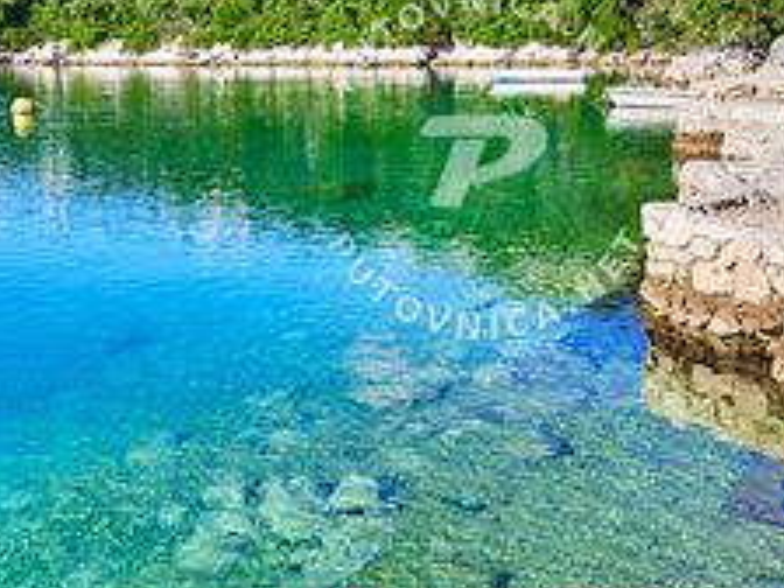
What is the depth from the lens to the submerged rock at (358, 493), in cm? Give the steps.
Opposite edges: (326, 502), (383, 502)
Actual size parallel to the image plane ≈ 30.6 cm
Apparent size = 383 - 326 = 57 px
Focal length ≈ 1100 px
Distance = focal length × actual size / apparent size = 1100 × 30.6 / 57 = 590.5 cm
